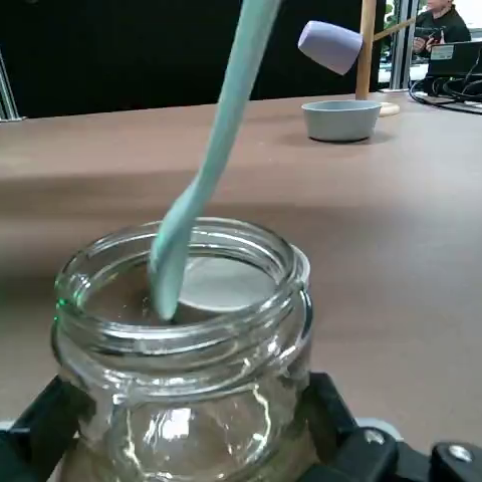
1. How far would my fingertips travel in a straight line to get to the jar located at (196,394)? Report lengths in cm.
4.1 centimetres
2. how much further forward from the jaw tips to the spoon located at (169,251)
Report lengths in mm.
10 millimetres
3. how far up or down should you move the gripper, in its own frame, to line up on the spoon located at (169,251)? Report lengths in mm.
50 millimetres up
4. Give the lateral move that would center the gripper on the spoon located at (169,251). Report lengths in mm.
11 millimetres to the left
